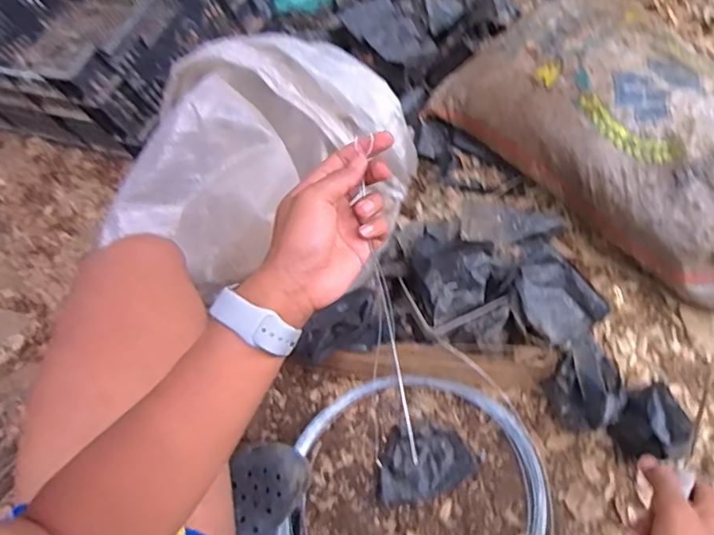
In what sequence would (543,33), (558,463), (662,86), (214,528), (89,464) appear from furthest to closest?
(543,33) > (662,86) > (558,463) > (214,528) > (89,464)

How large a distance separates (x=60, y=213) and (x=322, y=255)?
0.833 m

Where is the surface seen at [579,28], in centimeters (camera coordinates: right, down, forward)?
(40.9, -43.7, 93.5)

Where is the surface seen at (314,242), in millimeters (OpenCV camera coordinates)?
(-28, -19, 403)

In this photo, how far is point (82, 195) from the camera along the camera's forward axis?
3.603 ft

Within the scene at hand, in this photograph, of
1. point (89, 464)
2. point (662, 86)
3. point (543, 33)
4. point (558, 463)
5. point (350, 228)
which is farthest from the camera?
point (543, 33)

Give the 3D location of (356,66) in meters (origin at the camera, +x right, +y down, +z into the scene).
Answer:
(0.004, -0.328, 0.884)

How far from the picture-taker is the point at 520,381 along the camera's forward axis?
83.2cm

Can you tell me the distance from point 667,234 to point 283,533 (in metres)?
0.689

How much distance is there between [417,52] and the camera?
1031 mm

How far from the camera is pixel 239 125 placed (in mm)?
808

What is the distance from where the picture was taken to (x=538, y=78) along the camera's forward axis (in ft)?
2.896

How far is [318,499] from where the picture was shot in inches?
30.33

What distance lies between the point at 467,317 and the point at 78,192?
0.777m

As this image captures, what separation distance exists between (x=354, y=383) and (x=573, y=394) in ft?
1.071

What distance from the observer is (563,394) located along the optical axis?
74.8 centimetres

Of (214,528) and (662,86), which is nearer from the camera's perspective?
(214,528)

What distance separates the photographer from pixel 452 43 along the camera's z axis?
101.3 cm

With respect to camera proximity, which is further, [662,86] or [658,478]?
[662,86]

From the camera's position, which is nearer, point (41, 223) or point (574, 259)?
point (574, 259)

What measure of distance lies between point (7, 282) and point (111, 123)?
0.311 meters

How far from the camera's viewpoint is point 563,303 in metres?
0.811

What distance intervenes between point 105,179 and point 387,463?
76.9 centimetres
